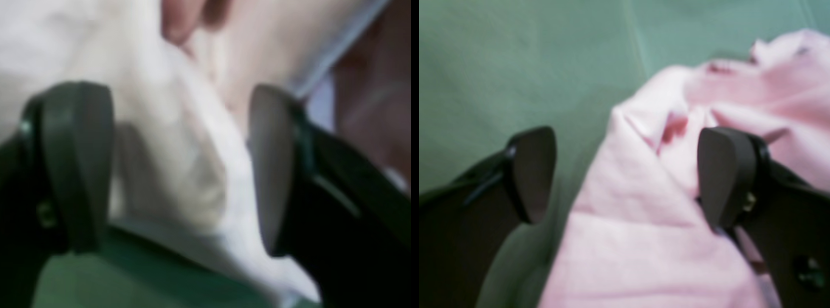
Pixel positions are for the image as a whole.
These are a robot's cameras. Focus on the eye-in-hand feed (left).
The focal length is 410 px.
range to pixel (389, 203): 7.1 cm
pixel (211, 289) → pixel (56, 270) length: 7.4 cm
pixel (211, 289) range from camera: 19.8 cm
